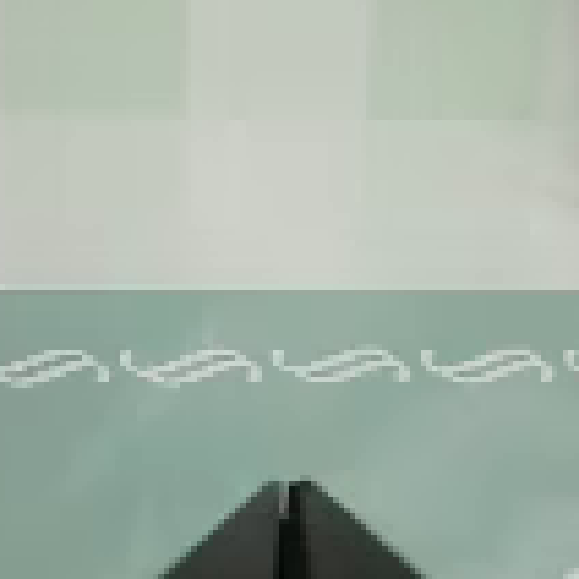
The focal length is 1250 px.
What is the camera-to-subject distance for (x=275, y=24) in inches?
11.28

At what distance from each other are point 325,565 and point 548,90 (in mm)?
172

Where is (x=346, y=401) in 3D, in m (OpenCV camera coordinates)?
(0.015, 0.029, 0.319)

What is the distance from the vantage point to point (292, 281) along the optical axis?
30.7 cm

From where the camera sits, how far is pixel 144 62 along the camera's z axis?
28.7 centimetres

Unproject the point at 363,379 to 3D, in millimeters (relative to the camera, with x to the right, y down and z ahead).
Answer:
(19, 23, 318)

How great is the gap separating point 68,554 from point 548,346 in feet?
0.441

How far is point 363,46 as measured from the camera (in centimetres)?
29.0

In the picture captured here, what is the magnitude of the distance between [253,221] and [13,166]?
5.8cm

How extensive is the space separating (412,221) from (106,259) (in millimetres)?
75

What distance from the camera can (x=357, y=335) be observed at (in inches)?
12.35

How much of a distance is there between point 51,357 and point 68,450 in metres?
0.025

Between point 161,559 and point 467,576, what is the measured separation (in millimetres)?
82

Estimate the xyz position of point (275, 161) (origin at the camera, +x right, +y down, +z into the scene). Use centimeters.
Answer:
(-0.3, -3.1, 29.7)

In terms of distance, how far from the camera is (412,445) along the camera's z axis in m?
0.325

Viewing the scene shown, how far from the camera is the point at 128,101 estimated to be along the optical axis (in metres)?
0.289

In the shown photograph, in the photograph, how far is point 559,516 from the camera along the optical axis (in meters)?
0.335

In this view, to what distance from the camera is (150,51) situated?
286 mm
